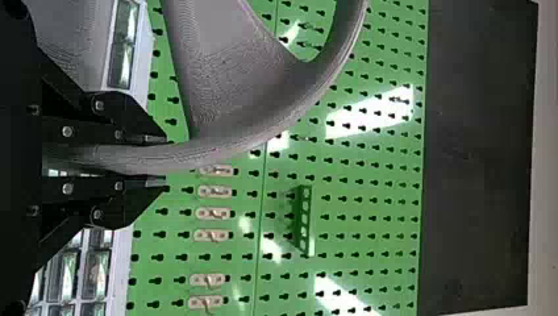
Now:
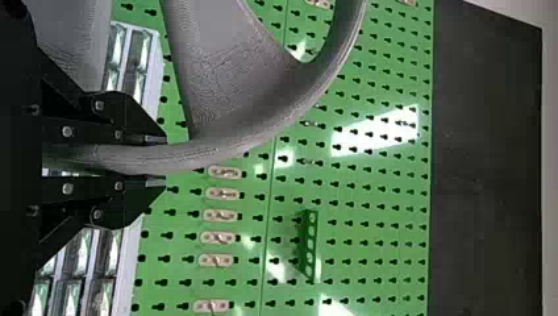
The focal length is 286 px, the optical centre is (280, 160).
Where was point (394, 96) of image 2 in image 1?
[388, 72]
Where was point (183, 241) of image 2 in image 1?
[178, 217]
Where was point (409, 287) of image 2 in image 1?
[401, 261]
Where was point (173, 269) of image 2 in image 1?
[168, 244]
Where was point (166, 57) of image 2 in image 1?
[156, 32]
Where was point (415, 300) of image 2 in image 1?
[406, 273]
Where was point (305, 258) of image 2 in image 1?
[300, 233]
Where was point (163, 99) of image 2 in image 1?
[154, 74]
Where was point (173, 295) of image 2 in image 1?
[169, 269]
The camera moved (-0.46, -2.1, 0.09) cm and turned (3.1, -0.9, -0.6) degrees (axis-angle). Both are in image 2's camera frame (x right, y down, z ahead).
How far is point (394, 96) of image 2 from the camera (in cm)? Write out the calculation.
In image 1: (388, 72)
Lens distortion: small
Corrected for the turn = (388, 72) rotated by (-3.1, 0.9, 0.6) degrees = (392, 89)
Parallax in y = 89 − 96 = -7 px, too small to triangulate
Depth ≈ 84.2 cm
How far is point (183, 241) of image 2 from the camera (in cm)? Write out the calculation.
In image 1: (178, 217)
Lens distortion: small
Corrected for the turn = (178, 217) rotated by (-3.1, 0.9, 0.6) degrees = (181, 232)
Parallax in y = 232 − 241 = -9 px, too small to triangulate
Depth ≈ 62.6 cm
